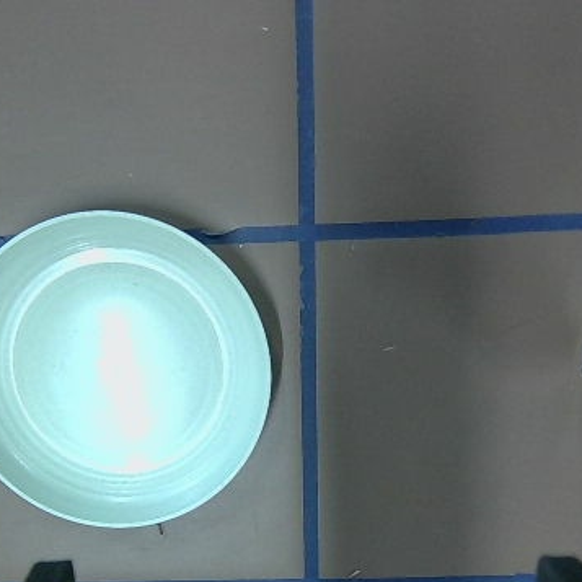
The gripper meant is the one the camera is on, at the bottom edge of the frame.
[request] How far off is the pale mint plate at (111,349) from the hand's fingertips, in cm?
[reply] 33.9 cm in a straight line.
